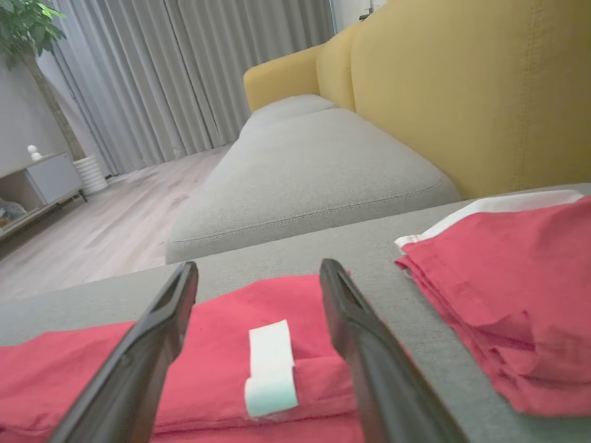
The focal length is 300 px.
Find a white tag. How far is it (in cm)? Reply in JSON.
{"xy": [269, 369], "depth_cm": 16.1}
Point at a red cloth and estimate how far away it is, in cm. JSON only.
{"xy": [229, 344], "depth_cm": 20.6}
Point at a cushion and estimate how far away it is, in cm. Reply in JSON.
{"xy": [320, 172], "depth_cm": 59.3}
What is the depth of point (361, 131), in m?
0.811
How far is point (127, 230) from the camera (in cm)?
179.7
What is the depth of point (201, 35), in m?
3.056
